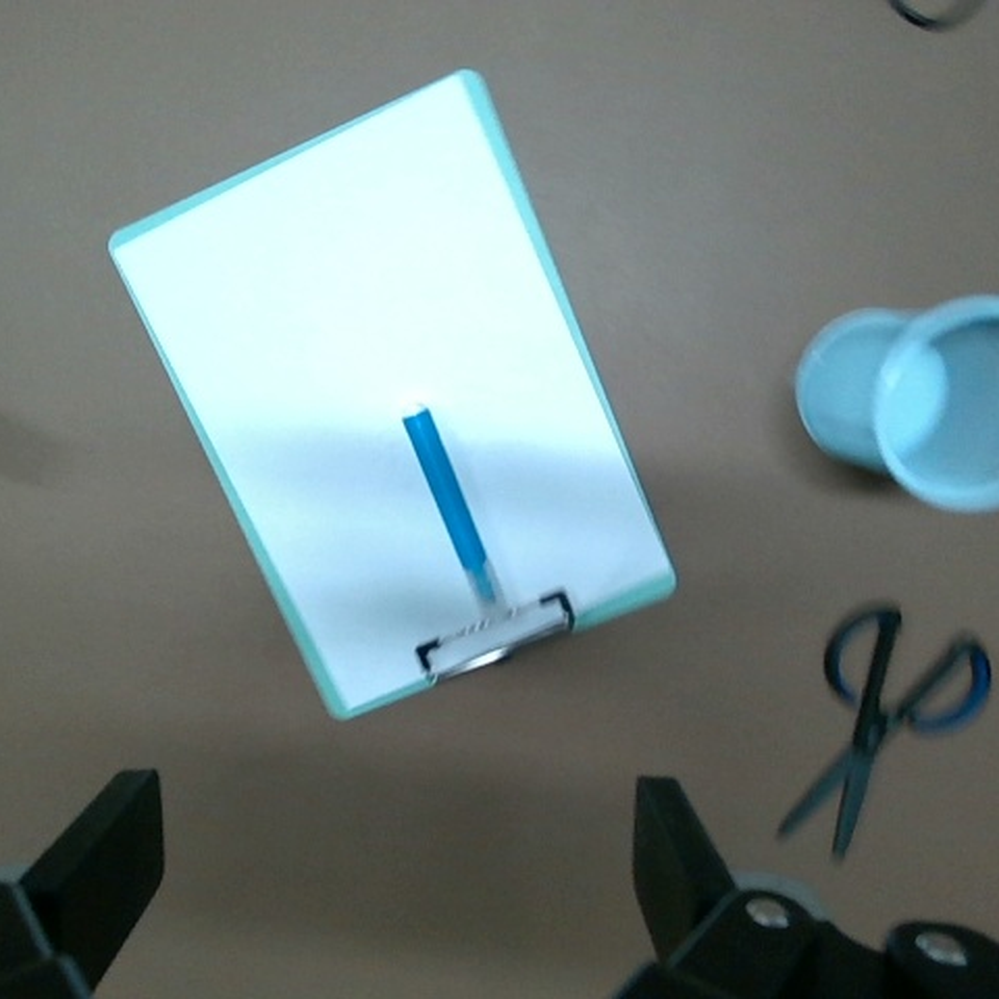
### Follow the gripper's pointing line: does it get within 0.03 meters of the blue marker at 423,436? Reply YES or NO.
NO

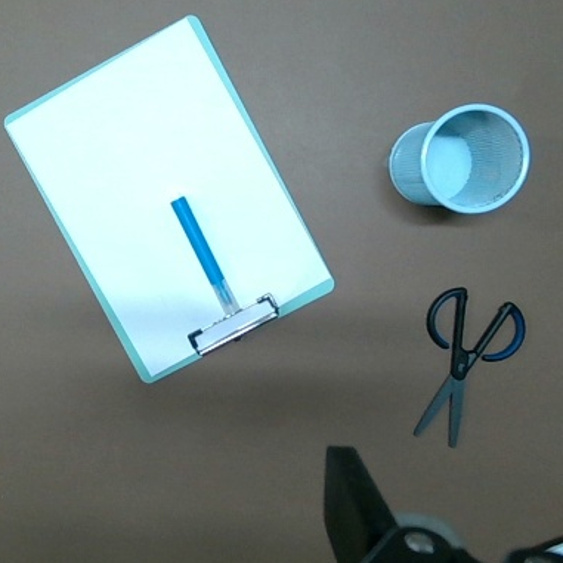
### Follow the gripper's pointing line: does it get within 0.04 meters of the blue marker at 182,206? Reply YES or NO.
NO

